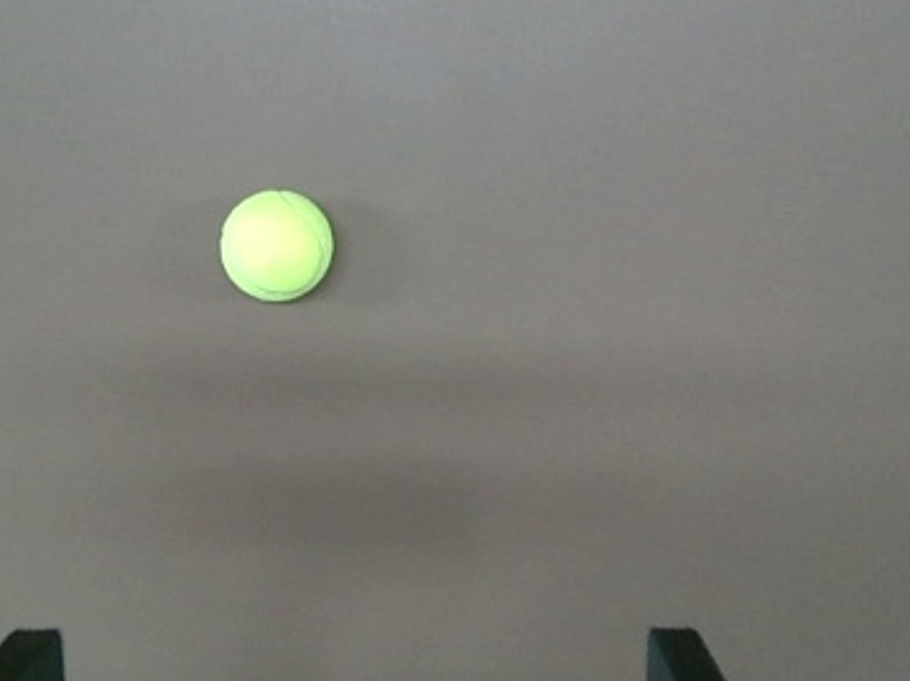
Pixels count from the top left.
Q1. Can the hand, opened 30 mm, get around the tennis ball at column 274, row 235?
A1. no

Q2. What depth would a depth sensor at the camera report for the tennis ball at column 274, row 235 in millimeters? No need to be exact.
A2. I'd estimate 570 mm.

